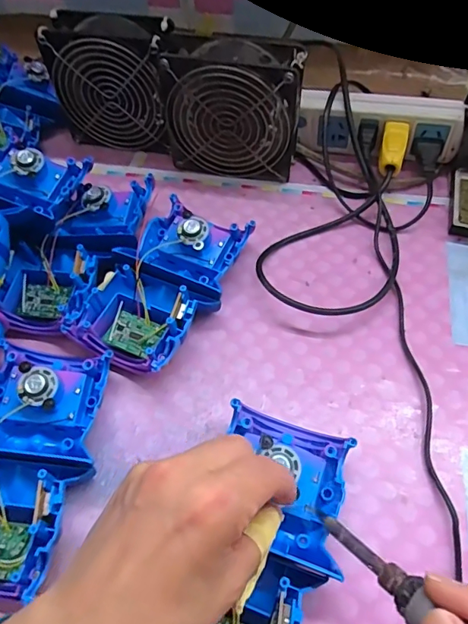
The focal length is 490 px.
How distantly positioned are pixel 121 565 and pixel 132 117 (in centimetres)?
41.9

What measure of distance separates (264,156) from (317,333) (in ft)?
0.605

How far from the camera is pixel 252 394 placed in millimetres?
358

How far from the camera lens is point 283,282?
0.416 metres

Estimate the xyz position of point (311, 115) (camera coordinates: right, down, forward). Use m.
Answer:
(0.077, -0.195, 0.481)

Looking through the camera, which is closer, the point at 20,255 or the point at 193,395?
the point at 193,395

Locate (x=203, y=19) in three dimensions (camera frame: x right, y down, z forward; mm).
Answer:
(-37, -350, 580)

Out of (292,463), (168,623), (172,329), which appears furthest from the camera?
(172,329)

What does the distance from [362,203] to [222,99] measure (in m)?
0.156

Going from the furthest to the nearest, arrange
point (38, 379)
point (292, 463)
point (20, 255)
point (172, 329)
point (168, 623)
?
point (20, 255) → point (172, 329) → point (38, 379) → point (292, 463) → point (168, 623)

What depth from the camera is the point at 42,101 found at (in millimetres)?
535

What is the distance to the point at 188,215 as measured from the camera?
405mm

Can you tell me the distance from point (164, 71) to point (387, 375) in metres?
0.309

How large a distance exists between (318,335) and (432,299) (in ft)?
0.330

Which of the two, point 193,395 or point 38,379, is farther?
point 193,395

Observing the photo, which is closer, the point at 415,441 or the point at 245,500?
the point at 245,500

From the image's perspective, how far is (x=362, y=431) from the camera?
1.119 ft

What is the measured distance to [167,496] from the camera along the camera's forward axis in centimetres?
19.8

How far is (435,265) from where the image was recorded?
1.375 feet

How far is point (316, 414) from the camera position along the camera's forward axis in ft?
1.147

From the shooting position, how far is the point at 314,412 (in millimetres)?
350

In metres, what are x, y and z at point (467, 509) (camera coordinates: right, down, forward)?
(0.149, 0.126, 0.310)

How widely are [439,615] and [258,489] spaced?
9.0 centimetres
